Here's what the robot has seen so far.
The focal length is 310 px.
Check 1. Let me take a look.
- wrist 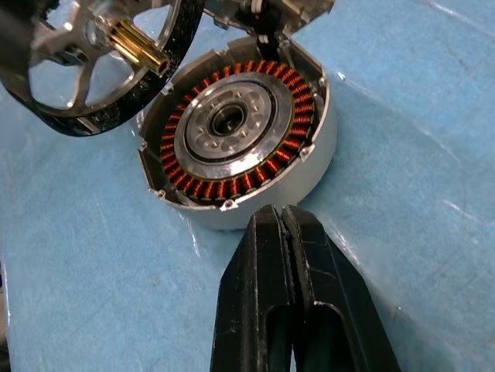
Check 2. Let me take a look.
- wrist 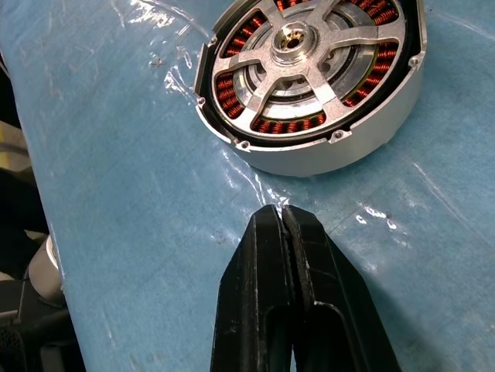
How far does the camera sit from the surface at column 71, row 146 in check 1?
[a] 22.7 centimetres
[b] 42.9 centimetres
[a] 22.7 centimetres

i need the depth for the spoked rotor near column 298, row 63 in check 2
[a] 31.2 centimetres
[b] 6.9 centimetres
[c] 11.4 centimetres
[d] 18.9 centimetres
[c] 11.4 centimetres

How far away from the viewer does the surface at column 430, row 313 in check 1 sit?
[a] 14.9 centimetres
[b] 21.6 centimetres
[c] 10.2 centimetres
[c] 10.2 centimetres

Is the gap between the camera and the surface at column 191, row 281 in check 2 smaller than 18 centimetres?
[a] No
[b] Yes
[b] Yes

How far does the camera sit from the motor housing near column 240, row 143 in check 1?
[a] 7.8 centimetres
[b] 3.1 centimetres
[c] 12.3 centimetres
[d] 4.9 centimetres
[c] 12.3 centimetres

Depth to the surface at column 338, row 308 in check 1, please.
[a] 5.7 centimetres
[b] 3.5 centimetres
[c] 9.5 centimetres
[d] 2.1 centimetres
[a] 5.7 centimetres

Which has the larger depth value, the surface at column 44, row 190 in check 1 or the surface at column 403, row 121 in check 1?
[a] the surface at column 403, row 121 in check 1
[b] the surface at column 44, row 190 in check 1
[b] the surface at column 44, row 190 in check 1

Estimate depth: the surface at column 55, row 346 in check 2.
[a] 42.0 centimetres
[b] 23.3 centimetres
[b] 23.3 centimetres

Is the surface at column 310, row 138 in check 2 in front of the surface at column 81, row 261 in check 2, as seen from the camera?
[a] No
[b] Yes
[b] Yes

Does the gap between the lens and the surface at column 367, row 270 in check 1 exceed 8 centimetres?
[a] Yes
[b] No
[a] Yes

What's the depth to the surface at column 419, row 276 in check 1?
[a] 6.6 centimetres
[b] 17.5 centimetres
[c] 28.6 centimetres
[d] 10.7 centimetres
[d] 10.7 centimetres

